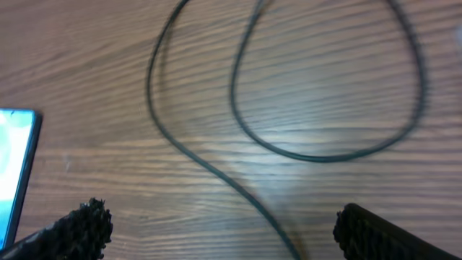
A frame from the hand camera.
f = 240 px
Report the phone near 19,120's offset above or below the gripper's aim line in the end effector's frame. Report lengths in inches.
down: 1.3
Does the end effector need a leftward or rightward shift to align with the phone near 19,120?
left
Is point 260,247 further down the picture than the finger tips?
yes
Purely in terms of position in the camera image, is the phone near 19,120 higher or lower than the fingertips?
higher
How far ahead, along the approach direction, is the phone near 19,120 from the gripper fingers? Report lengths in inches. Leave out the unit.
7.0
